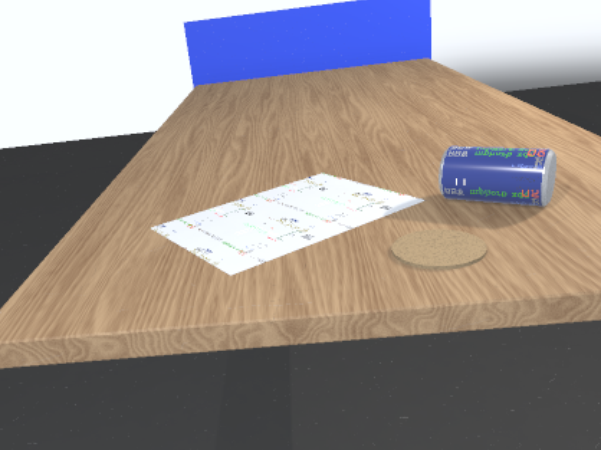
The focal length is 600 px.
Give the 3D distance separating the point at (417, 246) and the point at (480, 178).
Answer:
143 millimetres.
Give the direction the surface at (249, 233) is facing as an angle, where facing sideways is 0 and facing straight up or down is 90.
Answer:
90°.
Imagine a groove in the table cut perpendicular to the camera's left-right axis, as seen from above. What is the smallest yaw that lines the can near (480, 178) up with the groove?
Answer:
58°.
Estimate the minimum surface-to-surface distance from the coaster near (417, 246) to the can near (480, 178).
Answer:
86 millimetres.
